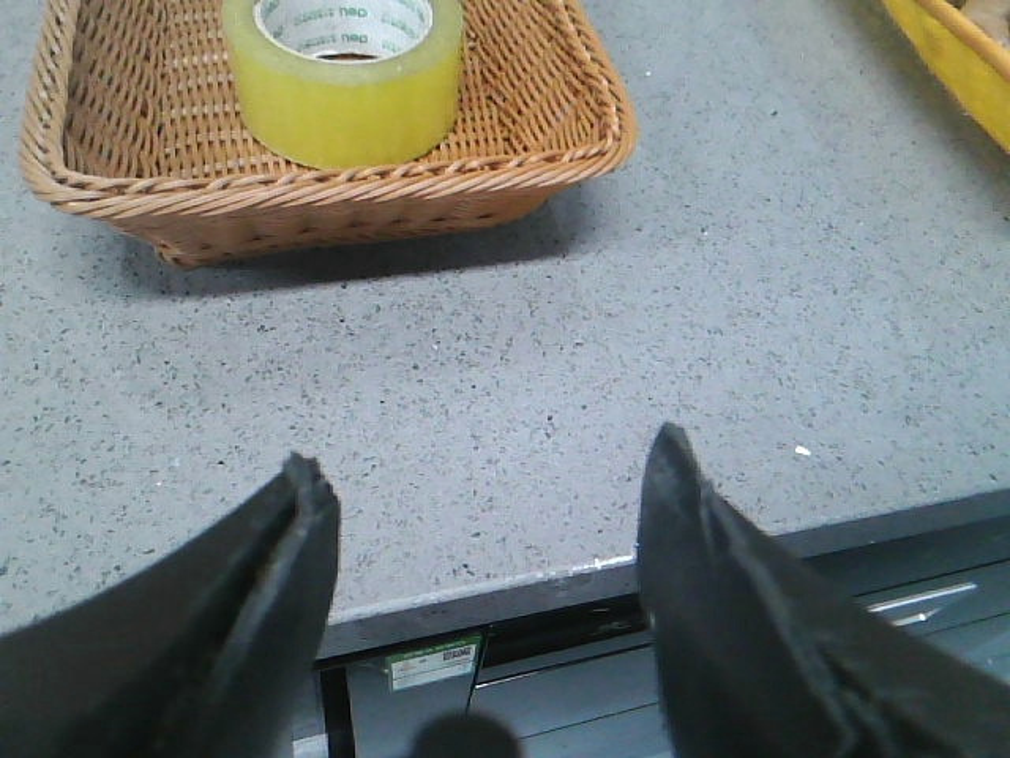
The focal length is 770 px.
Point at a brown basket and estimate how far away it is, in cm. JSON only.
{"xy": [138, 142], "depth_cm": 36.1}
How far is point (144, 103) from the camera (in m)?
0.383
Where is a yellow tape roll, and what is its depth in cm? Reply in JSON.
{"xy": [344, 82], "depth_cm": 33.4}
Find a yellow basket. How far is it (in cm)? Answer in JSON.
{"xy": [955, 48], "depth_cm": 42.6}
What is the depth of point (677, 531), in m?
0.104
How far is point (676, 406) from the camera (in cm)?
32.6
